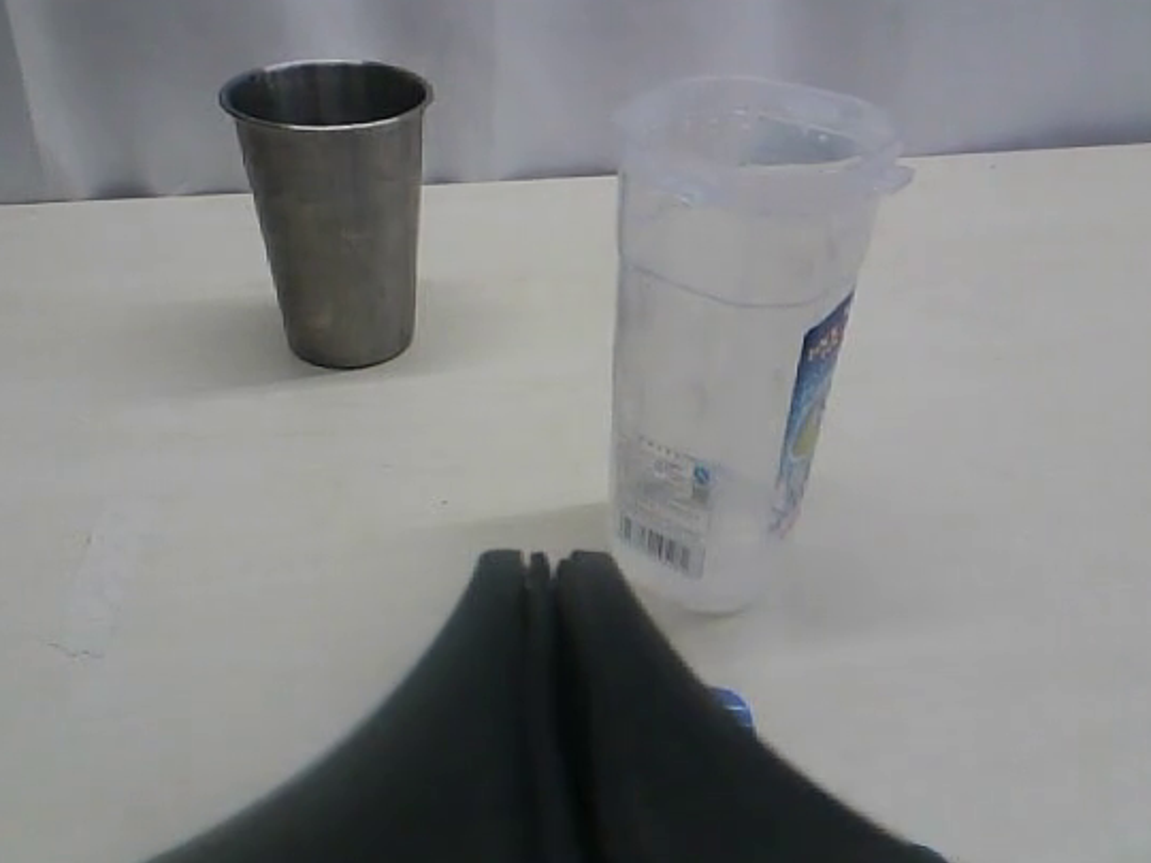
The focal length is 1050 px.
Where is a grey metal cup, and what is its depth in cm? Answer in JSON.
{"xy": [327, 131], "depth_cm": 41.5}
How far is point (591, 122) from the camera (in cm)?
68.5
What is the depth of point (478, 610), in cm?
9.7
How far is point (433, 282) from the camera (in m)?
0.57
